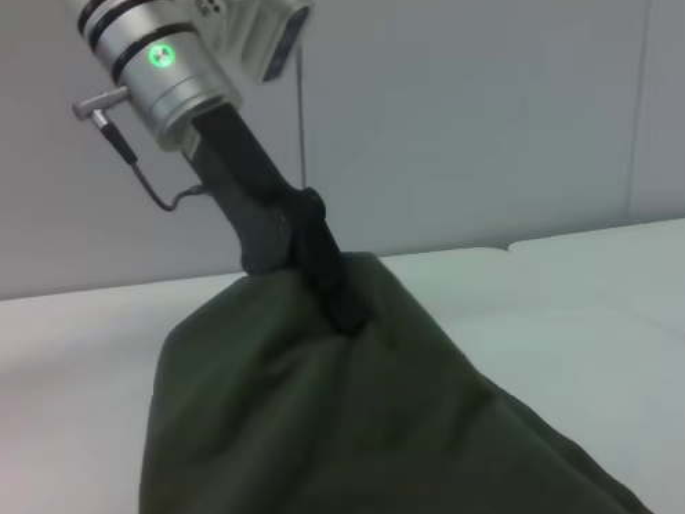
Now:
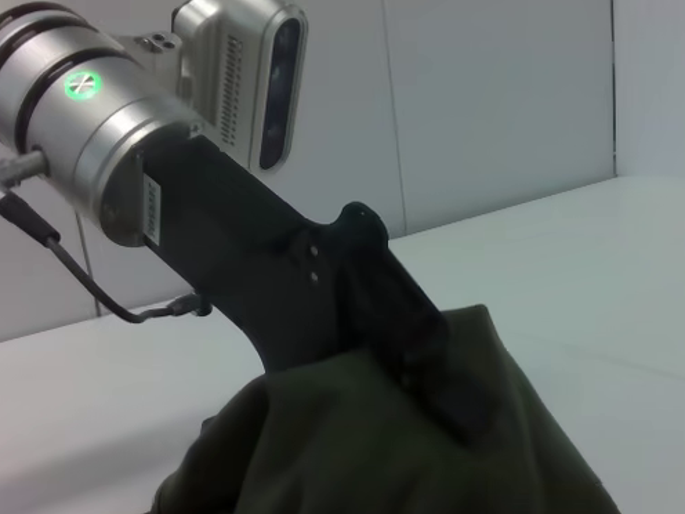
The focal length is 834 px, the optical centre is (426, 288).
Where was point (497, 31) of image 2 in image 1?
out of view
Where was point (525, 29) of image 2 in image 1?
out of view
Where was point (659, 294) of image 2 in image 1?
out of view
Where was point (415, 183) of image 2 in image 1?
[646, 169]
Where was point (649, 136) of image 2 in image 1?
out of view
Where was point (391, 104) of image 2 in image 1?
[636, 81]
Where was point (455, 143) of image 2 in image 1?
out of view
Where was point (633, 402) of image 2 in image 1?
out of view
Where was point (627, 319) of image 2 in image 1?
out of view
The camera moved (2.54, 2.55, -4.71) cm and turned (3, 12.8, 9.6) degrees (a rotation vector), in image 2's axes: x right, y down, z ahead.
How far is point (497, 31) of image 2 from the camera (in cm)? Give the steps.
In image 1: out of view, so can't triangulate
Estimated depth ≈ 109.1 cm
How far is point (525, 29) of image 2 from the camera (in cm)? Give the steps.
In image 1: out of view, so can't triangulate
Estimated depth ≈ 111.8 cm
